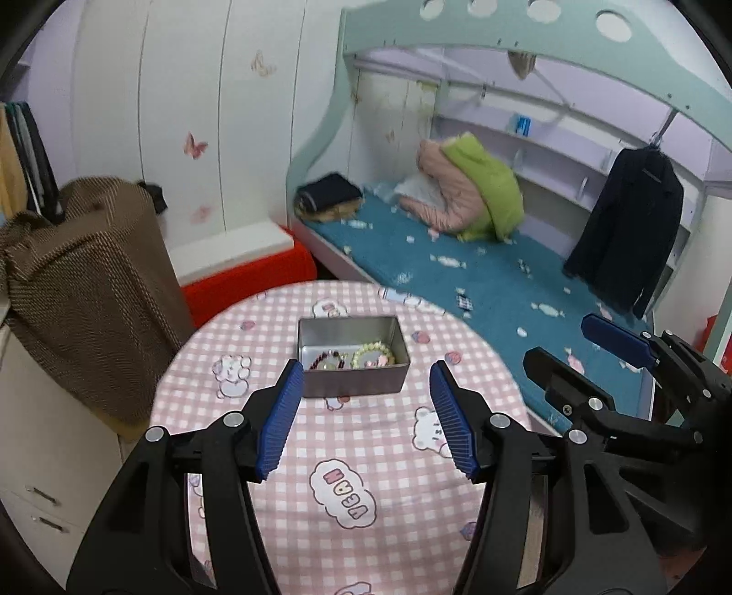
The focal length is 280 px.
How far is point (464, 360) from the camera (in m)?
0.438
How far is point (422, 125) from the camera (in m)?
1.755
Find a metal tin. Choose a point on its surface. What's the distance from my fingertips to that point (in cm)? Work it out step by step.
Where the fingertips would meet: pixel (366, 368), depth: about 13.1 cm
Metal tin: pixel (319, 335), depth: about 41.6 cm
Forward = object depth - fingertip depth = 41.6 - 13.1 = 28.5 cm
Right of the fingertips: about -7.1 cm
Down from the fingertips: about 2.7 cm
Straight-line distance = sqrt(forward^2 + right^2 + down^2) = sqrt(28.5^2 + (-7.1)^2 + 2.7^2) = 29.5 cm
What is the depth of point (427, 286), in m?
1.058
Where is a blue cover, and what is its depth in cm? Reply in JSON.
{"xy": [514, 302], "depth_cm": 103.2}
